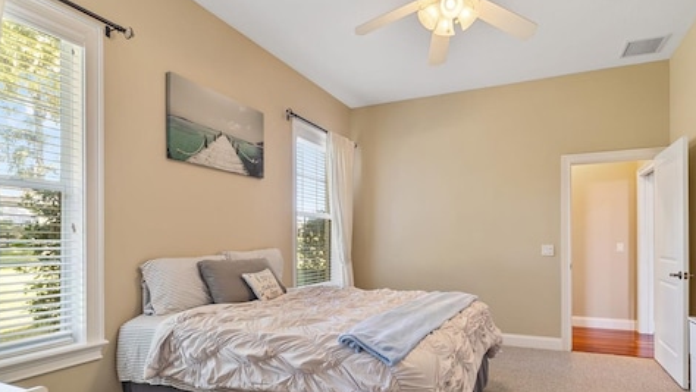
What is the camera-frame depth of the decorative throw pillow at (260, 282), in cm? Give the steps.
Edges: (241, 275), (284, 293)
True size across the line of sight ≈ 35.0 cm
Size in pixels = √((284 − 241)² + (293 − 275)²) = 47 px
Focal length ≈ 390 px
Distance = focal length × true size ÷ size in pixels = 390 × 35.0 ÷ 47 = 290.4 cm
